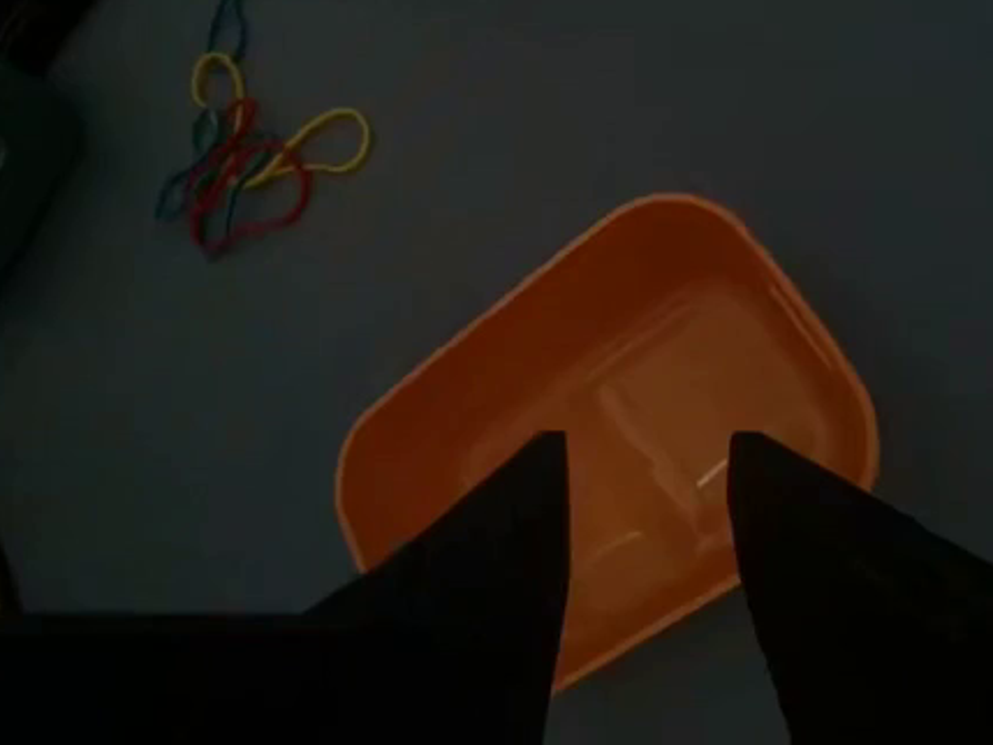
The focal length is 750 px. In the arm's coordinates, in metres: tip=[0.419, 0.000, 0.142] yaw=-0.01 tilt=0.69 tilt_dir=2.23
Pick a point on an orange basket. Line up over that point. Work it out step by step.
Orange basket: pixel (653, 348)
Spot straight below the gripper: (827, 460)
Gap right in the image ≈ -0.056 m
Gap up in the image ≈ 0.038 m
Image right, in the arm's axes = (cos(yaw), sin(yaw)) = (cos(-0.01), sin(-0.01)) = (1.000, -0.010)
Image up, in the arm's axes = (-sin(yaw), cos(yaw)) = (0.010, 1.000)
Move = gap right * image right + gap up * image up = -0.056 * (1.000, -0.010) + 0.038 * (0.010, 1.000) = (-0.056, 0.039) m
Goal = tip + move = (0.419, 0.000) + (-0.056, 0.039) = (0.363, 0.039) m
Length of the move = sqrt((-0.056)^2 + 0.039^2) = 0.068 m
Already lined up (within 0.02 m)? 0.068 >= 0.02, so no
